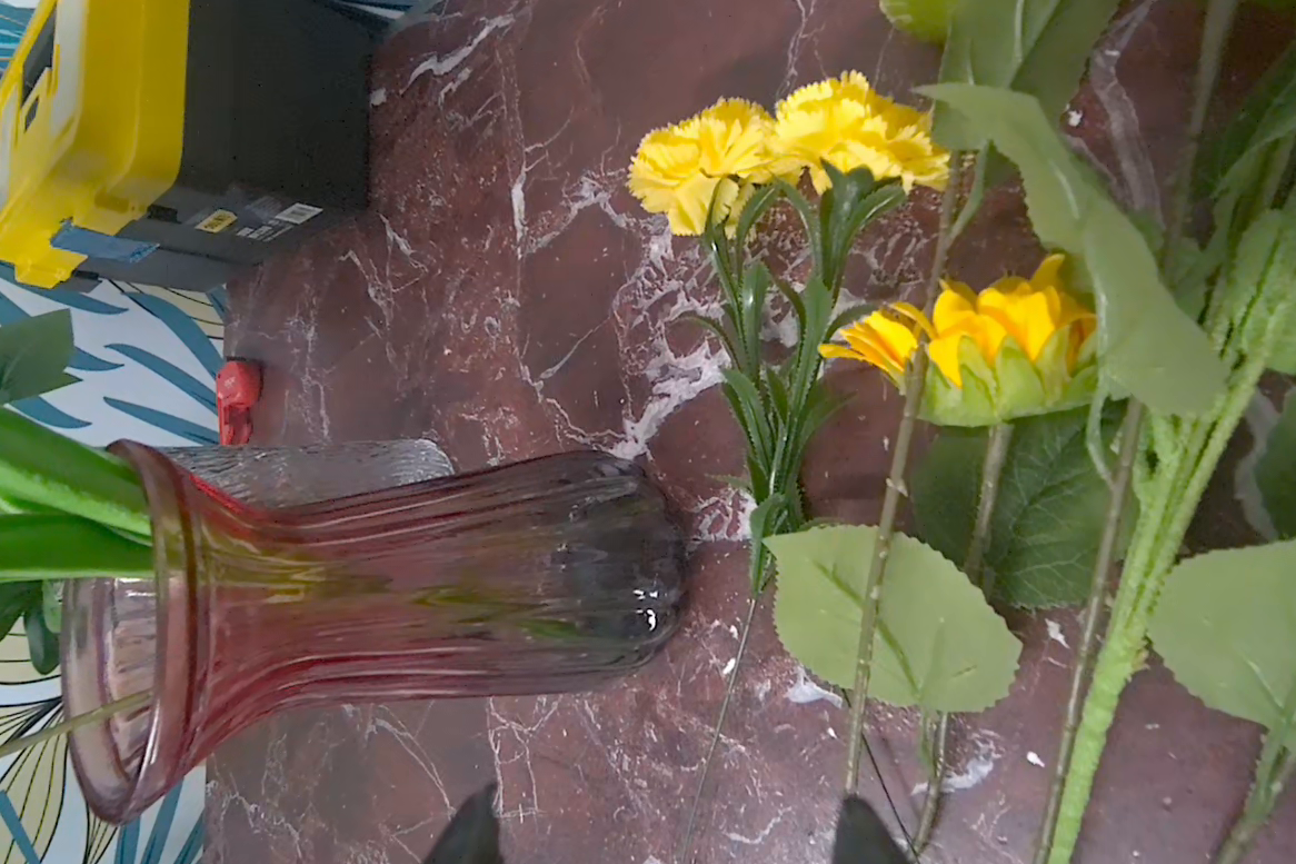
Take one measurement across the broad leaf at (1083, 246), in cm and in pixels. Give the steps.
Actual span ≈ 9.2 cm
Endpoints: (982, 86), (1188, 413)
Span in the image = √((1188 - 982)² + (413 - 86)²) = 386 px
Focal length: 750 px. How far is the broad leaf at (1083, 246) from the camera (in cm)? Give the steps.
Depth = focal length × actual span / span in the image = 750 × 9.2 / 386 = 17.9 cm
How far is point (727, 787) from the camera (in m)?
0.33
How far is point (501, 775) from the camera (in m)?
0.43
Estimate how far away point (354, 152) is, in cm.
56.8
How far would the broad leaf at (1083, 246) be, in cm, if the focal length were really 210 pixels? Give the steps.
Depth = focal length × actual span / span in the image = 210 × 9.2 / 386 = 5.0 cm
